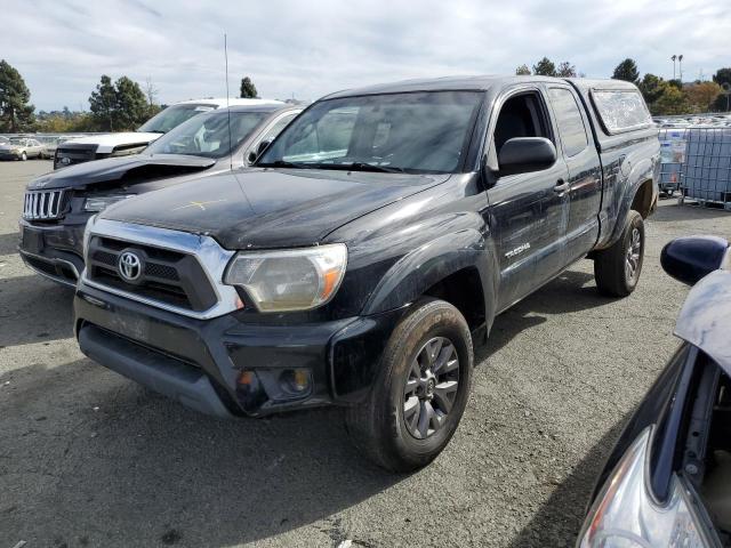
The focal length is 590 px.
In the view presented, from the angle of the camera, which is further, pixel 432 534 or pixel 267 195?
pixel 267 195

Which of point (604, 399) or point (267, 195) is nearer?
point (267, 195)

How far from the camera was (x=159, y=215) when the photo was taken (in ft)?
8.98

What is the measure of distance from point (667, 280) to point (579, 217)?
2.39m

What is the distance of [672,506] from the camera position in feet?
4.23

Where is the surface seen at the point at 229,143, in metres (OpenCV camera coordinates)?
(-1.37, -1.31, 5.90)

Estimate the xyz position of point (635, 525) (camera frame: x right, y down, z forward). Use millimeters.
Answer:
(579, 540, 1259)

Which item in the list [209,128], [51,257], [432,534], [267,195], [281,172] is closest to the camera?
[432,534]

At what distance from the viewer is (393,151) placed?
3459mm

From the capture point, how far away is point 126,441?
3.14 metres

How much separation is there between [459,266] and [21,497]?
2299mm

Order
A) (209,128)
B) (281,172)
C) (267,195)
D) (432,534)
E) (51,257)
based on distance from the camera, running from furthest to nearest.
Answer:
(209,128), (51,257), (281,172), (267,195), (432,534)

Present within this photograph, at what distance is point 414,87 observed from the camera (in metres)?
3.87

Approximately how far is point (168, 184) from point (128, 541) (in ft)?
10.8

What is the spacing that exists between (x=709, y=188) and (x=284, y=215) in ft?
35.3

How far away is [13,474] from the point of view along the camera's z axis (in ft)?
9.37

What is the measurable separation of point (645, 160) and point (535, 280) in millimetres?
2465

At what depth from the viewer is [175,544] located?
2377 mm

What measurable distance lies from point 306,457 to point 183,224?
132cm

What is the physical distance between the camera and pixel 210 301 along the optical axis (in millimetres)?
2400

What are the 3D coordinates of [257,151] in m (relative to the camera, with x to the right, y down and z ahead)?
(-1.08, -1.23, 5.88)

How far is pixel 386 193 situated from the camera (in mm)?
2828
